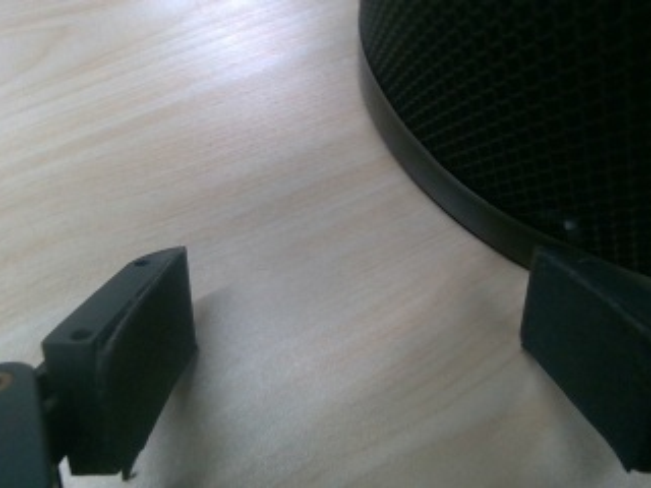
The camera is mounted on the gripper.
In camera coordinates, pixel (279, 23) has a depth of 6.7 inches.
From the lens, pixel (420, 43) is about 4.4 inches away.
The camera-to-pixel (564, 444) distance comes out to 3.9 inches.
